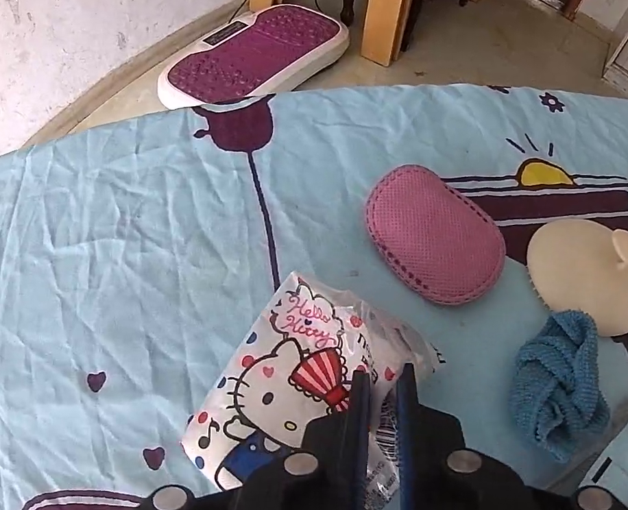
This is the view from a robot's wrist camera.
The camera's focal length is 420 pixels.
Query: Based on this photo, what's the distance between the point at (x=574, y=123) and the point at (x=26, y=271), in inches? Reply in plain English.
Result: Just about 12.7 inches.
Query: what's the real distance the point at (x=224, y=32) to the point at (x=268, y=3)
Use inches. Reply in plain English.
Result: I'd say 13.3 inches.
Query: I'm trying to tell which is farther from the camera, the point at (x=165, y=385) or the point at (x=224, y=32). Reply in plain English.
Result: The point at (x=224, y=32) lies farther out.
Query: Can you tell how far the point at (x=245, y=371) is from the camera, in inches? Reply in plain English.
Result: Roughly 5.1 inches.
Query: Measure the point at (x=419, y=71) to the point at (x=165, y=385), straight line. Use inches. Reply in plain English.
Result: It's about 60.9 inches.
Query: Now determine: the point at (x=26, y=271) or the point at (x=574, y=123), which is farther from the camera? Reply in plain English.
Result: The point at (x=574, y=123) is more distant.
Query: In this picture, how far from the camera is the point at (x=268, y=3), in inches? Reply in plain English.
Result: 58.7 inches or so.
Query: Please report the distance between the lens and the point at (x=419, y=71). Use inches. Reply in plain English.
Result: Approximately 56.4 inches.
